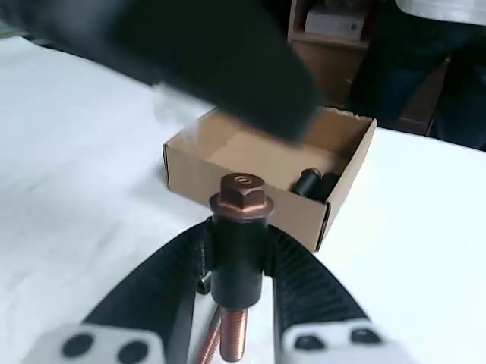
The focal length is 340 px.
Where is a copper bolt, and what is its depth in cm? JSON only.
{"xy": [233, 320], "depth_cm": 14.2}
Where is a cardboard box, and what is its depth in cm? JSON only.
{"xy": [216, 149], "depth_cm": 38.0}
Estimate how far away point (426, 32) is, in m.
0.651
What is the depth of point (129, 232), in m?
0.285
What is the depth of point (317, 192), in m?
0.313
